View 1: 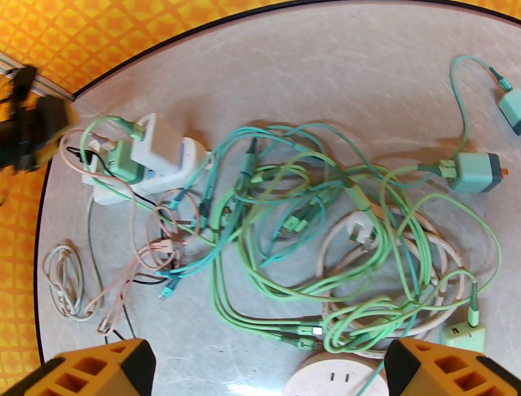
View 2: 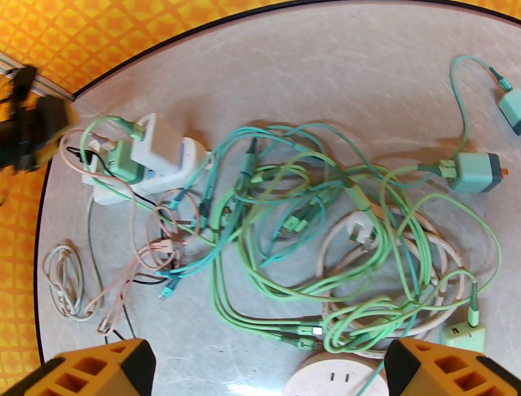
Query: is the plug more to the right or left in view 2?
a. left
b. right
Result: b. right
